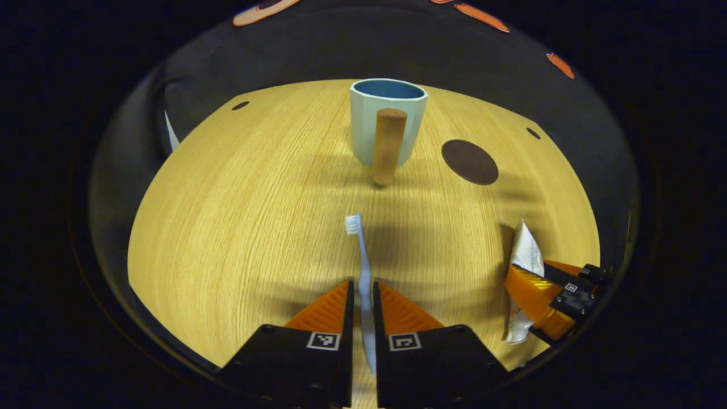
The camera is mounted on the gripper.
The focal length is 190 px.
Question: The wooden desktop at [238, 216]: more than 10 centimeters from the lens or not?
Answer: yes

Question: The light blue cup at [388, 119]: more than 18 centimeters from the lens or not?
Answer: no

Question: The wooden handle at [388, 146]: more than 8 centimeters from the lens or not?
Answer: yes

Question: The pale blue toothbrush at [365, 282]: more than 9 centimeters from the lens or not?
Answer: yes

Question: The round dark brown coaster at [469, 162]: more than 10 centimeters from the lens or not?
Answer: yes

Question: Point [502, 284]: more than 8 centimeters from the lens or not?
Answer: yes

